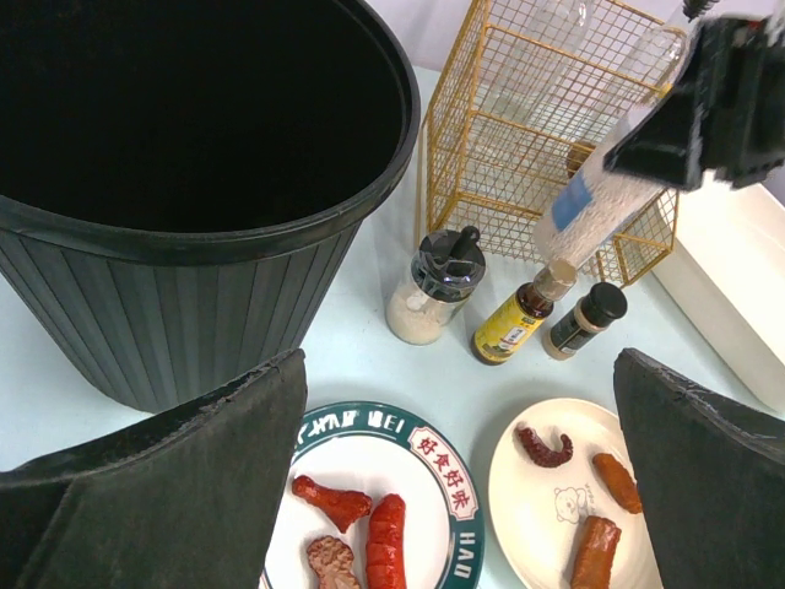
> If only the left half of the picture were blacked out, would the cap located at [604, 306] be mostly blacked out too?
no
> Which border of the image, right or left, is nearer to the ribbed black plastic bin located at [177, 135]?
left
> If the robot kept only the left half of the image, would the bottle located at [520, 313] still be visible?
no
